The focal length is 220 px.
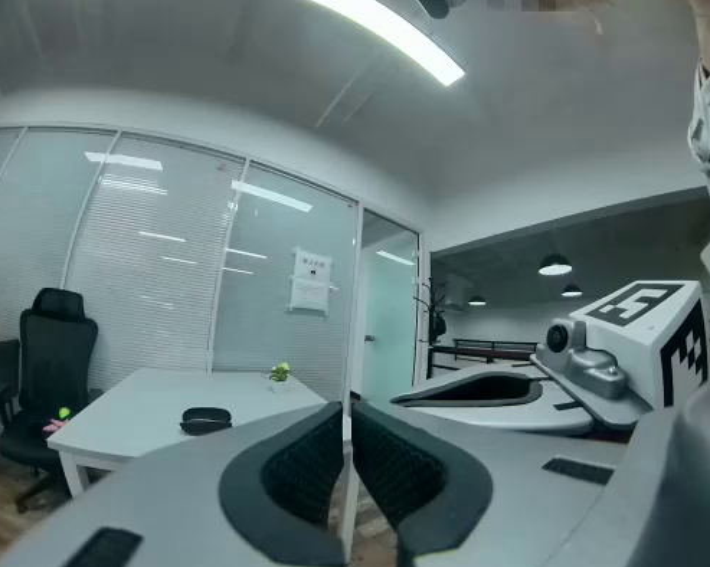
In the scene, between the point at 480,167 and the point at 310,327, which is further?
the point at 480,167

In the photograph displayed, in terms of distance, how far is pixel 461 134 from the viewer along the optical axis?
2.331 metres

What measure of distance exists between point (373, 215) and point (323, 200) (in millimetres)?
596

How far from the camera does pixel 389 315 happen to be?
220.4cm

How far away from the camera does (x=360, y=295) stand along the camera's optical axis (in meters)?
2.004

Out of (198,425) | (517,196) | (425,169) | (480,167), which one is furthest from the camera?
(425,169)

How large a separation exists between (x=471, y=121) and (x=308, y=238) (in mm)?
2353

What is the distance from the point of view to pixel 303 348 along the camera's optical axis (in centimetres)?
156.9

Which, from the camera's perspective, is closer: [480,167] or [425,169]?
[480,167]

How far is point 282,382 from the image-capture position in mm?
1003

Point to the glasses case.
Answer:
(208, 423)

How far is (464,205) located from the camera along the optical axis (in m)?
2.307

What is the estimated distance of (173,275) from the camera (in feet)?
3.667

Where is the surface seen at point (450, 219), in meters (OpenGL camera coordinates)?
(1.120, 0.763, -2.440)

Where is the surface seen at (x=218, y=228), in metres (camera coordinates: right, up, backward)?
(-0.929, 0.394, -1.319)

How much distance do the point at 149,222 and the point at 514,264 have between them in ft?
14.872

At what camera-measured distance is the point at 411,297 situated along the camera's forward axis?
2416 millimetres

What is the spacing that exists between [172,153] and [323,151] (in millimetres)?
1292
